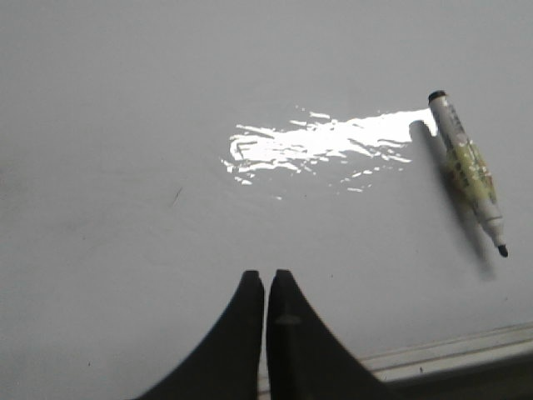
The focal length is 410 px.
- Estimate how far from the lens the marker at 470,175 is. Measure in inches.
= 11.1
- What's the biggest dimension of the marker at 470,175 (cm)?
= 11.9
